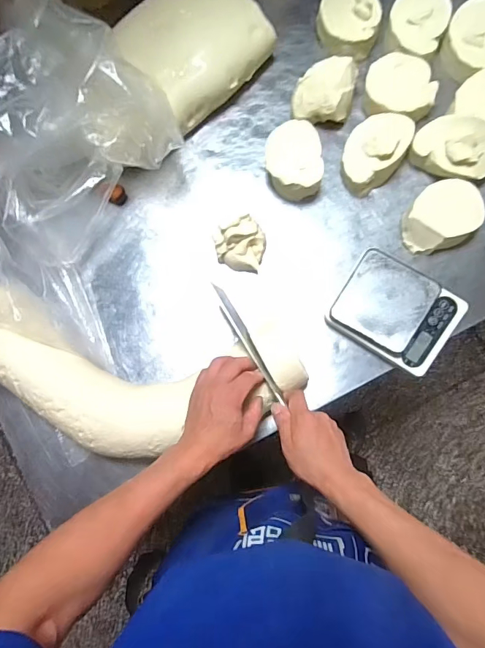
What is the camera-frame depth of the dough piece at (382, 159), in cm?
64.5
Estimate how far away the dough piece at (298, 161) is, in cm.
65.0
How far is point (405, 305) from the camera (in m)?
0.610
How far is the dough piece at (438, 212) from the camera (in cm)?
62.8
